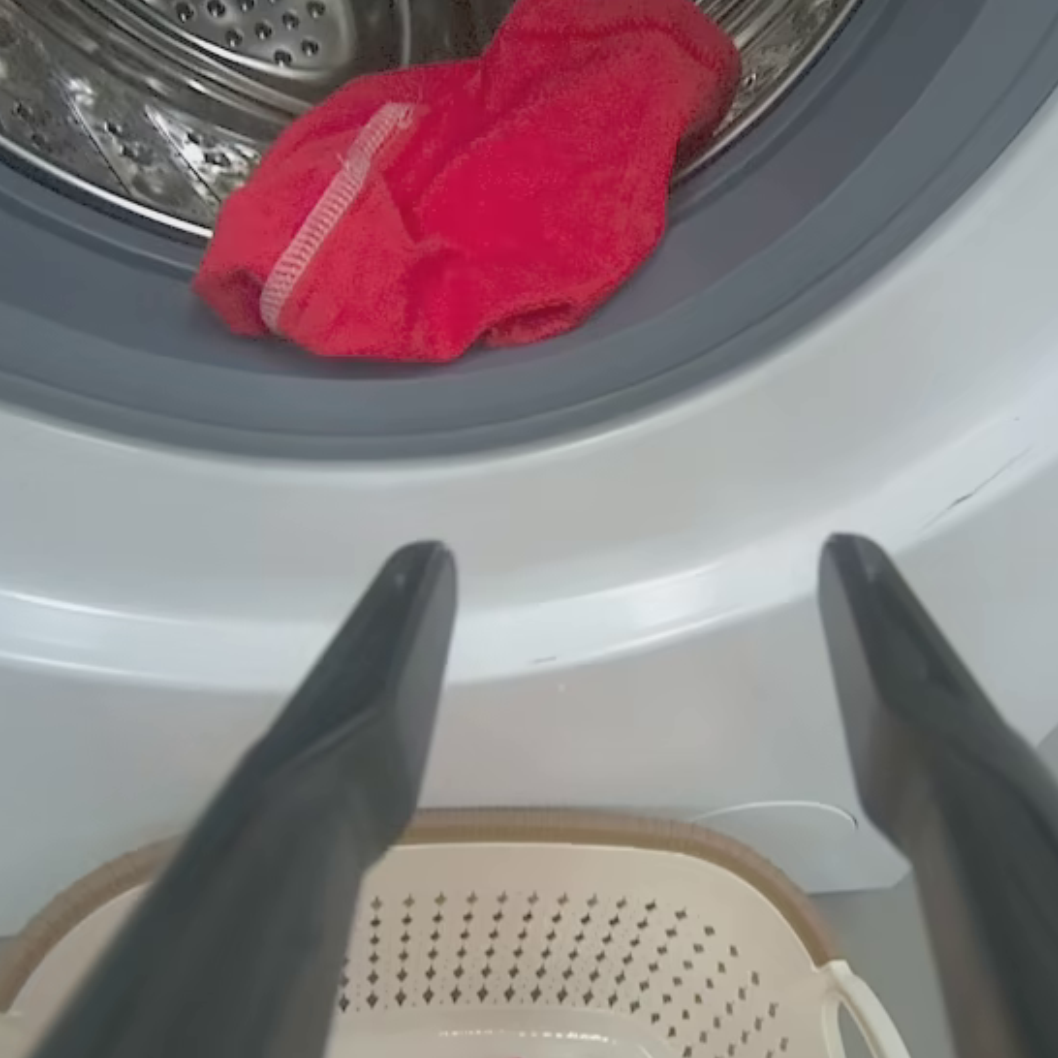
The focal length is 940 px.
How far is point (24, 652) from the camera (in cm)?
26.1
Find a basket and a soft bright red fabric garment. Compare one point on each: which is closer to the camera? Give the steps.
Basket: at (578, 942), depth ≈ 40.9 cm
Soft bright red fabric garment: at (448, 212), depth ≈ 25.8 cm
Compare the depths: 25.8 < 40.9
Closer to the camera: soft bright red fabric garment
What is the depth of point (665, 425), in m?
0.260
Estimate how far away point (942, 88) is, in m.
0.202
